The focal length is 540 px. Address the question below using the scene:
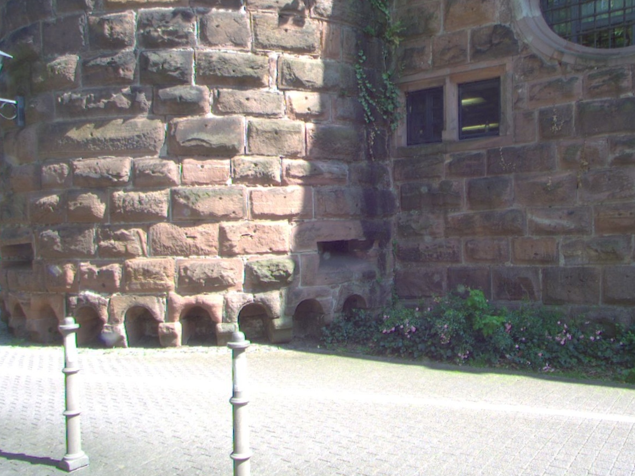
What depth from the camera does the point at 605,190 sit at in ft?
20.5

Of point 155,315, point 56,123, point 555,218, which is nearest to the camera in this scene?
point 555,218

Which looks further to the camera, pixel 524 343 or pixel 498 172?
pixel 498 172

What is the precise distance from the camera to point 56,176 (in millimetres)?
7422

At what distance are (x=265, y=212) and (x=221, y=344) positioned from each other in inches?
68.6

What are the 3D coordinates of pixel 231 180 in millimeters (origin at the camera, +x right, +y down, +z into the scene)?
(-1075, -700, 7047)

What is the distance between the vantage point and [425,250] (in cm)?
773

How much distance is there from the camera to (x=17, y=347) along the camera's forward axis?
24.8ft

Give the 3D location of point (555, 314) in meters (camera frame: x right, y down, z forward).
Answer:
(3.04, 0.94, 6.55)

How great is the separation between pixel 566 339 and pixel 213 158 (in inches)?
186

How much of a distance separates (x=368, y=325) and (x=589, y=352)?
3070mm

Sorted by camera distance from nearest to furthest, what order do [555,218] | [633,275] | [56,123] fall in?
[633,275] → [555,218] → [56,123]

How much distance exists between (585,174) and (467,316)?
7.50 feet

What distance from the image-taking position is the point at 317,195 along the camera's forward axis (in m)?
7.34

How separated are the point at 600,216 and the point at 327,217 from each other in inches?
138

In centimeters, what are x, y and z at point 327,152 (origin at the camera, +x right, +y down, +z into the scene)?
(14, -111, 738)

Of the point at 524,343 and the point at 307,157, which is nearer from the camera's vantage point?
the point at 524,343

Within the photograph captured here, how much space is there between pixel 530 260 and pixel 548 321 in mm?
794

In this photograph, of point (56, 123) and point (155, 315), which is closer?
point (155, 315)

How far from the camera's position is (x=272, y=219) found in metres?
7.13

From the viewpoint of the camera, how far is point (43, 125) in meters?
7.62

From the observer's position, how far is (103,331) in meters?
7.75

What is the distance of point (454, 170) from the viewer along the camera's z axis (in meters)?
7.41
